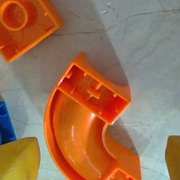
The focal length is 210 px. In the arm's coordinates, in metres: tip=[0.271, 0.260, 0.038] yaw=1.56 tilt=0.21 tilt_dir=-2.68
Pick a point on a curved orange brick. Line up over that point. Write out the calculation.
Curved orange brick: pixel (85, 138)
Where the gripper would land: (104, 131)
Error right in the picture ≈ -0.010 m
Error up in the picture ≈ -0.005 m
Picture right, in the arm's axes = (cos(yaw), sin(yaw)) = (cos(1.56), sin(1.56)) = (0.011, 1.000)
Picture up, in the arm's axes = (-sin(yaw), cos(yaw)) = (-1.000, 0.011)
Move = error right · picture right + error up · picture up = -0.010 · (0.011, 1.000) + (-0.005) · (-1.000, 0.011) = (0.005, -0.010) m
New position = tip + move = (0.271, 0.260) + (0.005, -0.010) = (0.276, 0.250) m
Length of the move = √(0.005² + (-0.010)²) = 0.011 m
Lined up before moving (within 0.02 m)? 0.011 < 0.02, so yes
